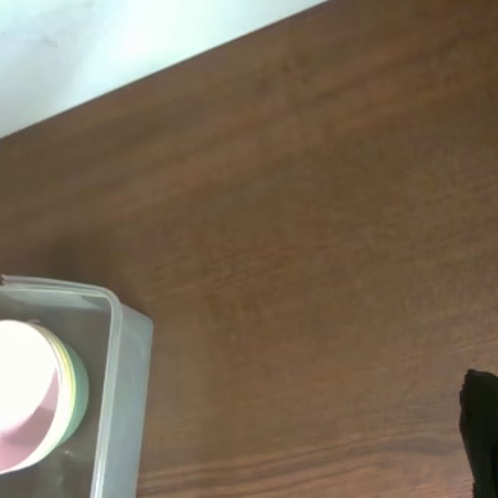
- the container seen at x=101, y=451 offset from fingertips (centimetres; use signs: + is right and up and forward): -7.2, -22.7, +18.2
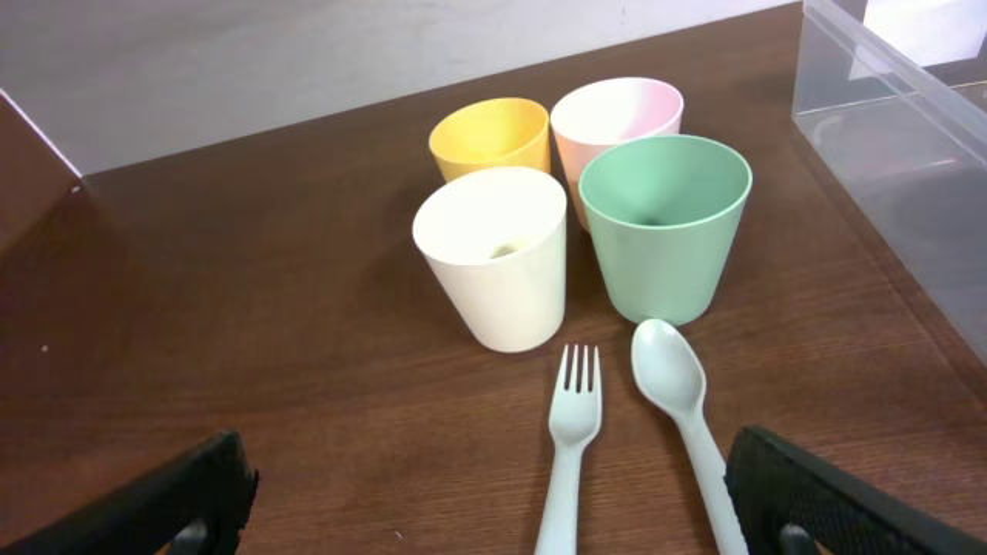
- the container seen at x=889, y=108 offset from fingertips (centimetres; positive means right and up and forward): +20.3, +3.9, +19.9
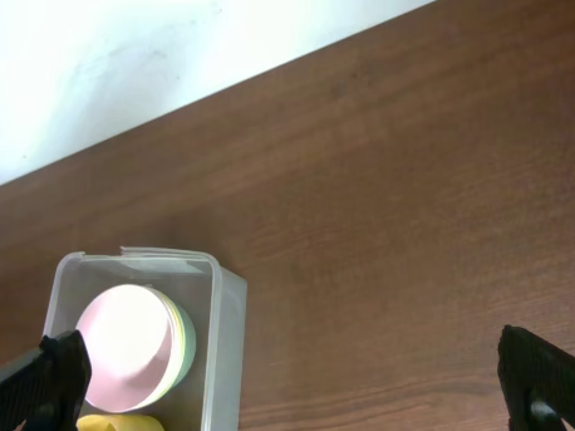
- the container seen at x=207, y=385 offset from fingertips (centimetres; count right and up and forward as positive): -6.6, -21.2, +17.7
